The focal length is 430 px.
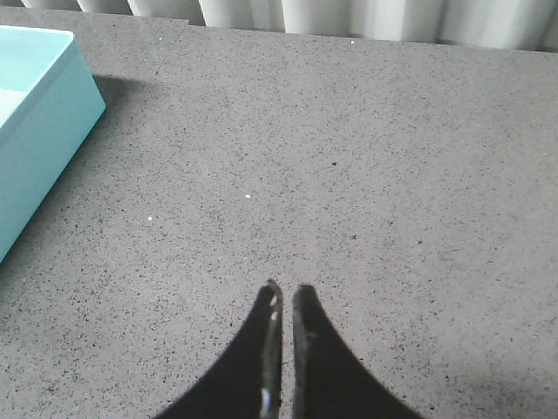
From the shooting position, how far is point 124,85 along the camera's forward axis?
57.3cm

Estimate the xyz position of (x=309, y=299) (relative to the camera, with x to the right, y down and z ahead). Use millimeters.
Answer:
(6, 24, 102)

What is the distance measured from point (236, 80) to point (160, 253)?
253mm

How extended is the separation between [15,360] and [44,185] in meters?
0.180

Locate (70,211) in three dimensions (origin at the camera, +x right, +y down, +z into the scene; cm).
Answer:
(-22.7, 1.2, 46.1)

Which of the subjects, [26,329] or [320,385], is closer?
[320,385]

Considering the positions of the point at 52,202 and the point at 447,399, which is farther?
the point at 52,202

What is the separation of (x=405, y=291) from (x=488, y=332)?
69mm

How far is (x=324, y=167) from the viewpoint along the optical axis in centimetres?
45.8

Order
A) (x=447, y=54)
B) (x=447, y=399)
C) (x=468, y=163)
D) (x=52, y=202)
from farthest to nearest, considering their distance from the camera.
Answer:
(x=447, y=54)
(x=52, y=202)
(x=468, y=163)
(x=447, y=399)

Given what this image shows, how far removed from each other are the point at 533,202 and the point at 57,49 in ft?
1.713

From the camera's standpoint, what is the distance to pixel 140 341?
0.374 meters

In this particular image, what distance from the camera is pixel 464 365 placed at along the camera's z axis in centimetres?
33.4

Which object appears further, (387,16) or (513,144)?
(387,16)

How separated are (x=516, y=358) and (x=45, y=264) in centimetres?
43.0

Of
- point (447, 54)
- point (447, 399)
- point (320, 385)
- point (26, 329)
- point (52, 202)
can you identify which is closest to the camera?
point (320, 385)

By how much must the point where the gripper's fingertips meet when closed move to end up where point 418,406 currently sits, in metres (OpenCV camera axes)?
(0.101, 0.122, 0.205)

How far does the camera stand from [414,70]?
0.524 meters

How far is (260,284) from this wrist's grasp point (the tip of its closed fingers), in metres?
0.279

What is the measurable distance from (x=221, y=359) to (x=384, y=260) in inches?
12.99

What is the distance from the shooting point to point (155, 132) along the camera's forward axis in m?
0.516

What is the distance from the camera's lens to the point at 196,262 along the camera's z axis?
1.349 feet

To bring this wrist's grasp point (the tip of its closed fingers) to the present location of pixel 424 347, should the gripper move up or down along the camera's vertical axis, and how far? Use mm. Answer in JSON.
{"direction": "down", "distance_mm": 86}

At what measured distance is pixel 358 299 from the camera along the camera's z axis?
0.373m

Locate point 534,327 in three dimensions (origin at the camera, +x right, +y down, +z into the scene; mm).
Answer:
(201, 102, 344)

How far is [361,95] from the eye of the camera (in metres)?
0.511

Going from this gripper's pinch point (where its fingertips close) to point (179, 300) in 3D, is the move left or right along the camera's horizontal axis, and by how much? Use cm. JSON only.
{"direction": "left", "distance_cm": 9.5}
